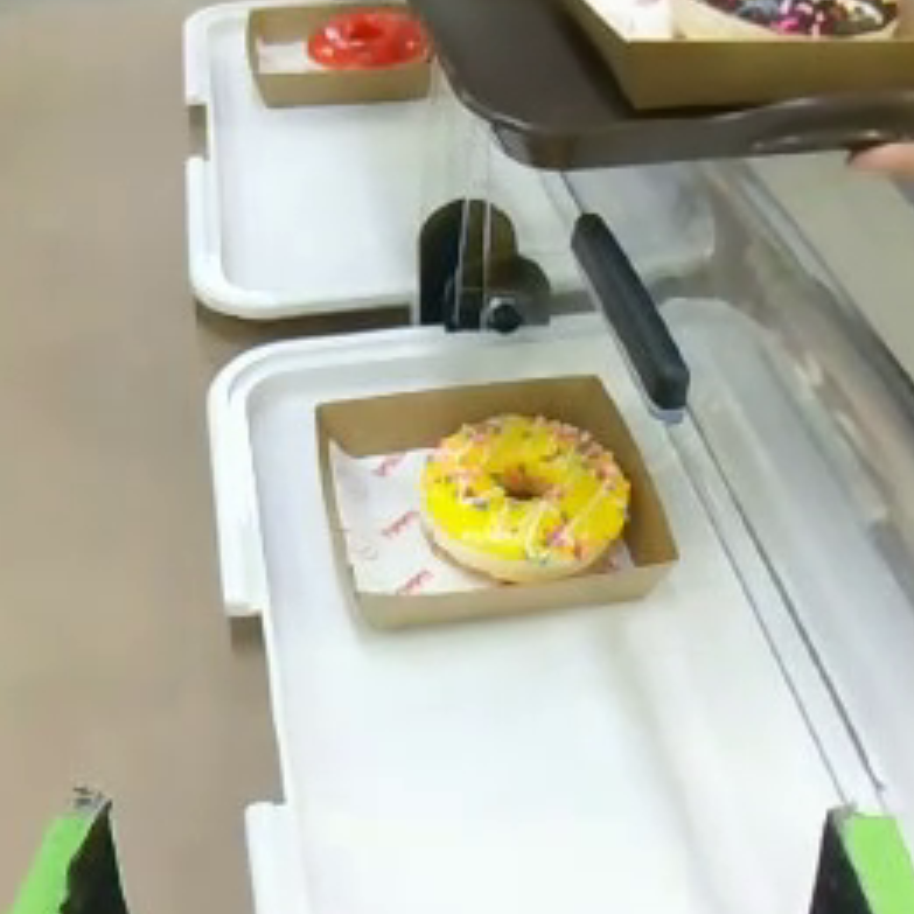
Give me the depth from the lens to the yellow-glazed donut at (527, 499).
That's 56.7 cm.

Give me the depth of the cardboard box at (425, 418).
That's 61.7 cm.

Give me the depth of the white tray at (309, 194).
That's 81.1 cm.

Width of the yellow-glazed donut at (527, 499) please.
Probably around 9.1 cm.

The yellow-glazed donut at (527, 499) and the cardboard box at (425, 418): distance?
I'd say 7.7 cm.

